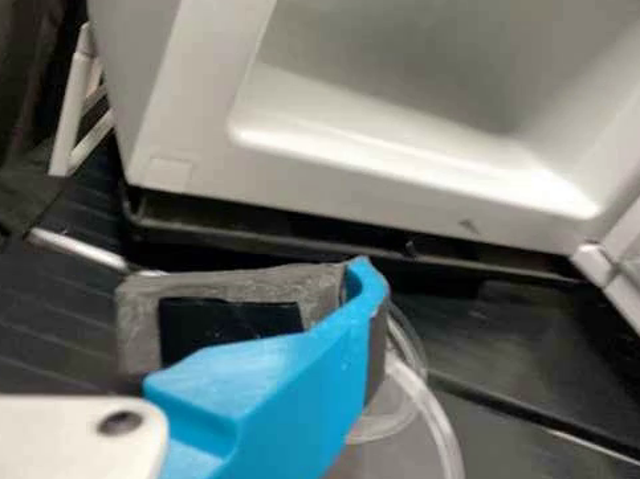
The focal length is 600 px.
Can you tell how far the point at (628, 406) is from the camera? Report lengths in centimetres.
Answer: ~37 centimetres
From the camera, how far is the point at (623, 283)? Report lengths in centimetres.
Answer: ~39 centimetres
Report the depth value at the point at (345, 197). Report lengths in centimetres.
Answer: ~32 centimetres
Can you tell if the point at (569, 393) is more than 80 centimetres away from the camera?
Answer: no
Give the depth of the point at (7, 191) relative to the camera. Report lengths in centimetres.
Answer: ~30 centimetres
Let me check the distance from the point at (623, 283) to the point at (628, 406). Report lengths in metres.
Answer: ~0.08 metres
